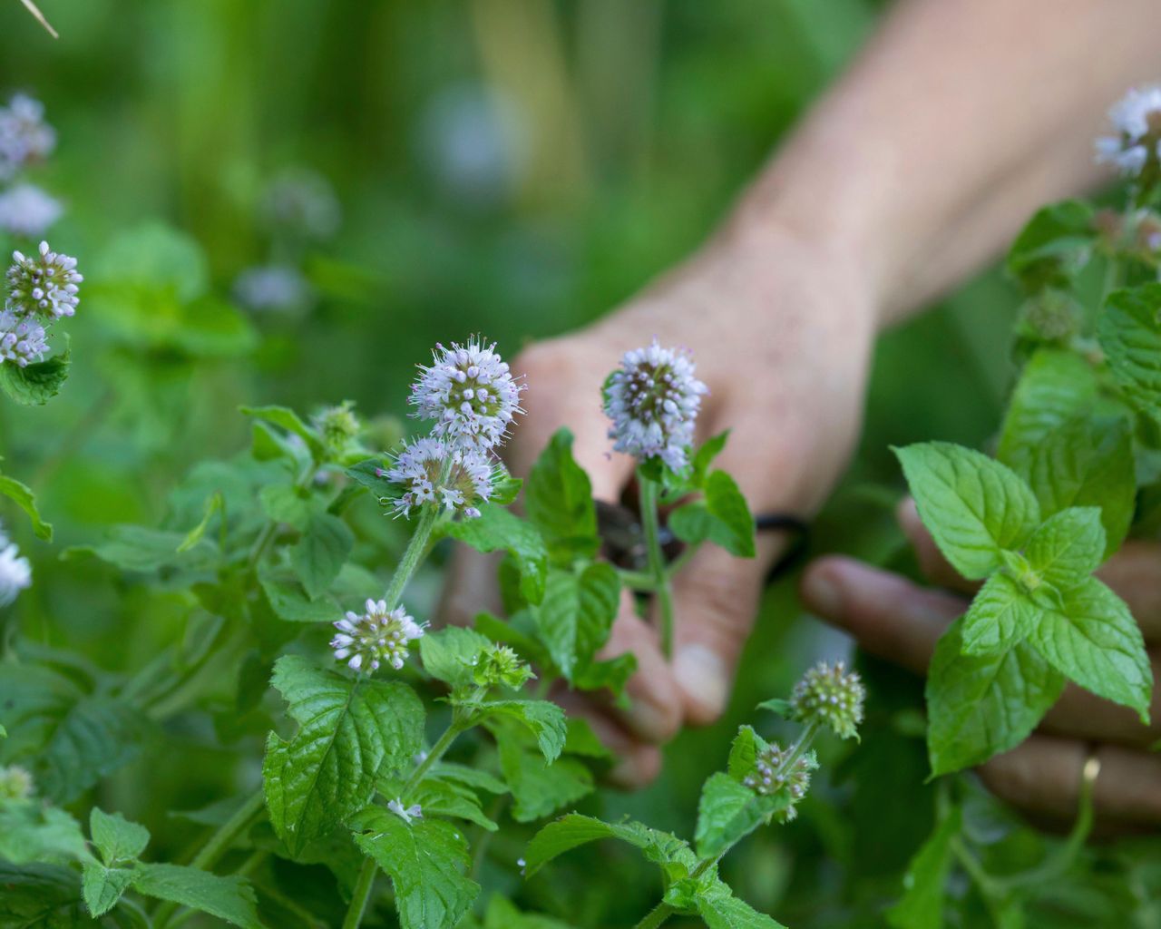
- Identify whichever of pixel (1100, 792) and the green mint leaf at pixel (335, 746) lies farther from the camera.
- Pixel (1100, 792) is deeper.
- What's the distance from my viewpoint to pixel (657, 387)? No need to be exact.
- The camera is 48 centimeters from pixel (657, 387).
- How far into the scene is pixel (478, 377), counting from the camera? No need to be exact.
- Roughly 44 centimeters.
- What's the z-distance of pixel (791, 764) from the camera? No need to be exact.
- Roughly 45 centimeters.
